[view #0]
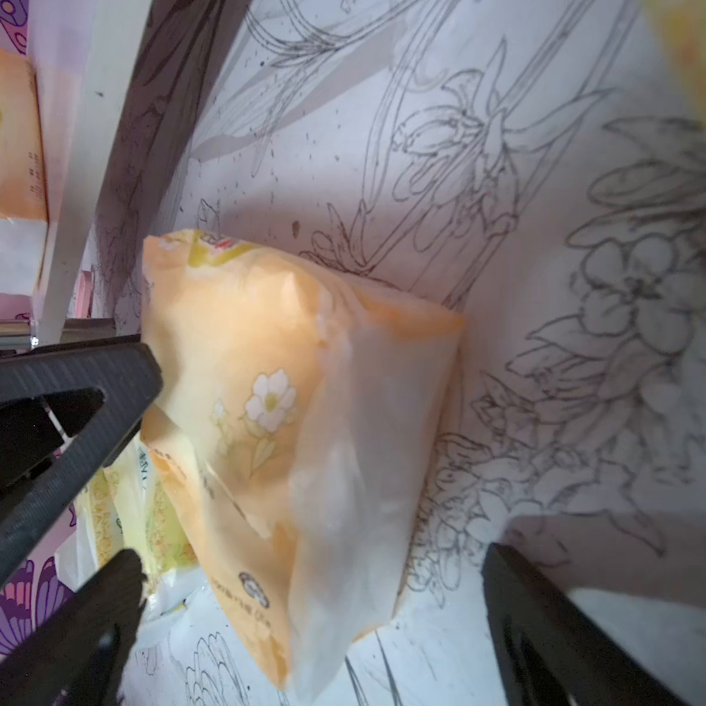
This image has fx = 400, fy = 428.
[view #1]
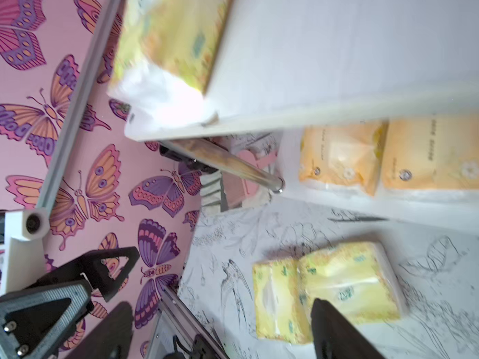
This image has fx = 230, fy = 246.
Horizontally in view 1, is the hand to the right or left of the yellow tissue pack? Left
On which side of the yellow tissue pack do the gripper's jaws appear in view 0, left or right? Right
